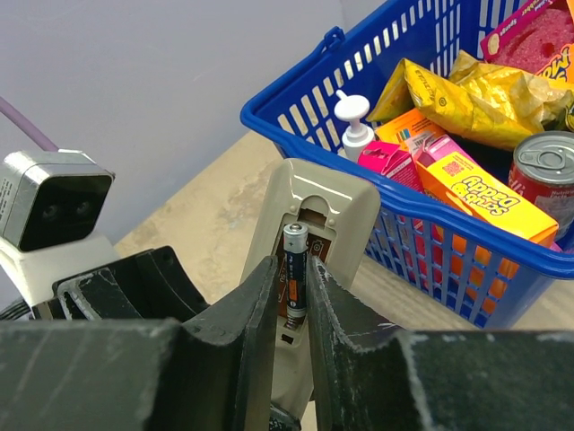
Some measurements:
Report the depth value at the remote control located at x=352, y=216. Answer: 14.2 cm
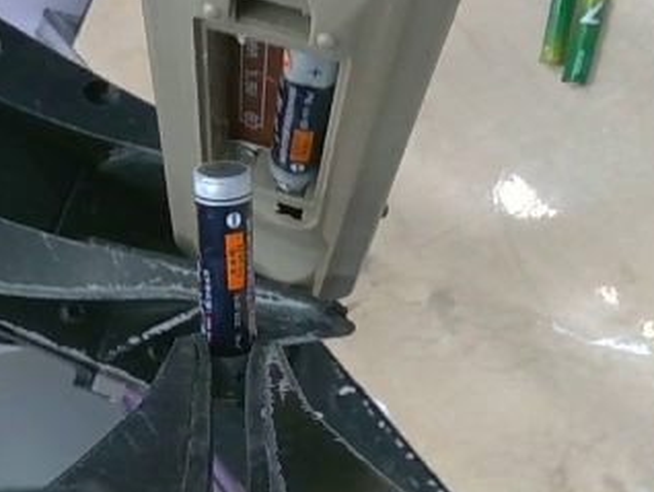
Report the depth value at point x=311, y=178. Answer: 15.5 cm
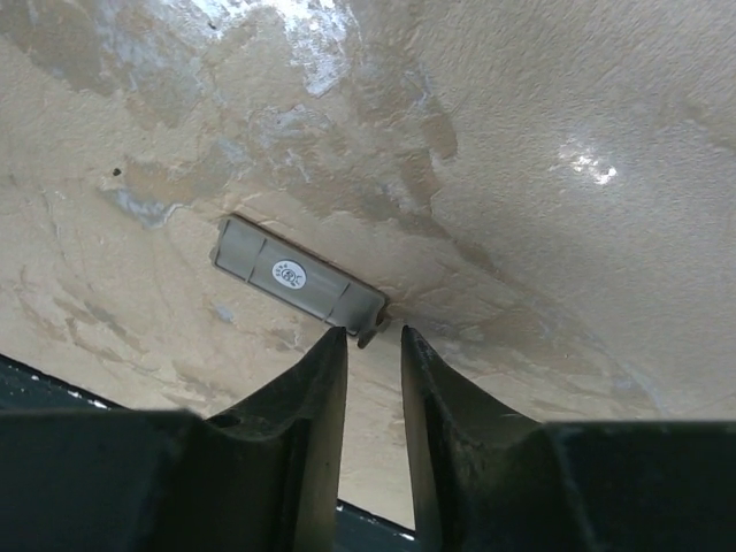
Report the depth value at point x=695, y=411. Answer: 14.7 cm
